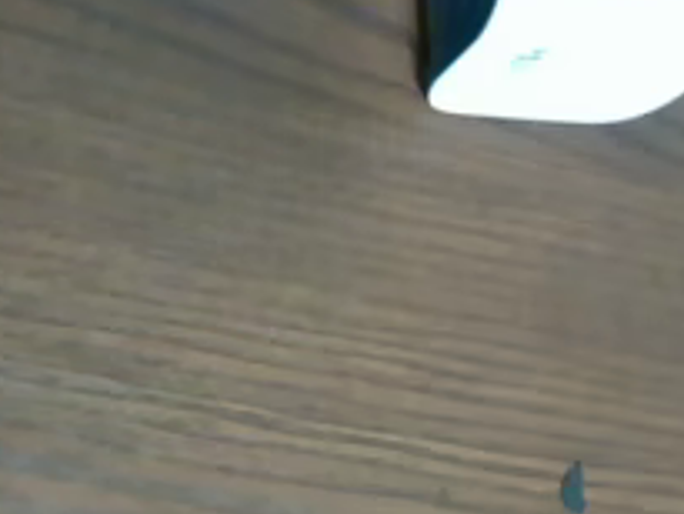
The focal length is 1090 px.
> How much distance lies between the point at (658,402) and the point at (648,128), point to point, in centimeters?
9.5 centimeters
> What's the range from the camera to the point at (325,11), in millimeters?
342 millimeters
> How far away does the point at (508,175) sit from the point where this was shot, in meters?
0.364 meters
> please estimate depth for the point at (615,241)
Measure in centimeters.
37.9 centimeters
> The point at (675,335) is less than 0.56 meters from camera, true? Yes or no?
Yes
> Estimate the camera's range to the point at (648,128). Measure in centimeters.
39.3 centimeters
